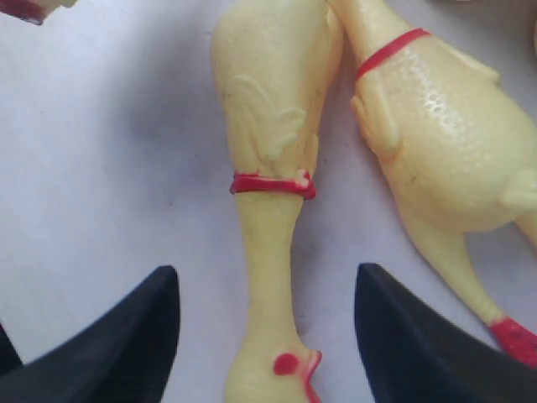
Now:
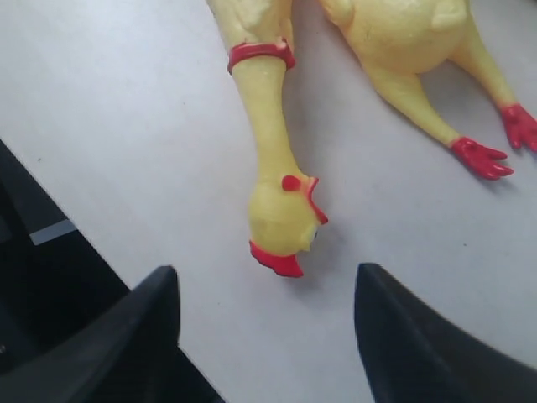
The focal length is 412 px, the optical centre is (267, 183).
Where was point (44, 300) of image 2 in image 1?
out of view
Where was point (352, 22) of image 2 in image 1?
[396, 158]
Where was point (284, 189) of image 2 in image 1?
[277, 372]
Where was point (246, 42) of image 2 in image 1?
[258, 174]
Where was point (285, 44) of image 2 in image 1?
[307, 182]
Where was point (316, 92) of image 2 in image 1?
[334, 219]
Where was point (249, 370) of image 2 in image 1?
out of view
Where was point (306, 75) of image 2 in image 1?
[325, 196]
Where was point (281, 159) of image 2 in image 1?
[279, 328]
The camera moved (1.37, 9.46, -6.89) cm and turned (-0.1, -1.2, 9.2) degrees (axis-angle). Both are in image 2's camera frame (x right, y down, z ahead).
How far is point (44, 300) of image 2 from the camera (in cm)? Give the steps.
Match in image 1: out of view, so can't triangulate
Estimated depth ≈ 48.9 cm
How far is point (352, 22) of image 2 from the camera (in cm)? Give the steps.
Match in image 1: (396, 158)
Lens distortion: small
Without the rotation = (396, 158) rotated by (0.1, 1.2, -9.2) degrees = (400, 136)
Disparity in y = 136 − 22 = 114 px
Pixels from centre = 136 − 183 = -47 px
Depth = (focal length × move down − pixels from centre × move ahead) / disparity = (412 × 9.46 − (-47) × (-6.89)) / 114 = (3897.52 − 323.83) / 114 = 3573.69 / 114 = 31.3 cm
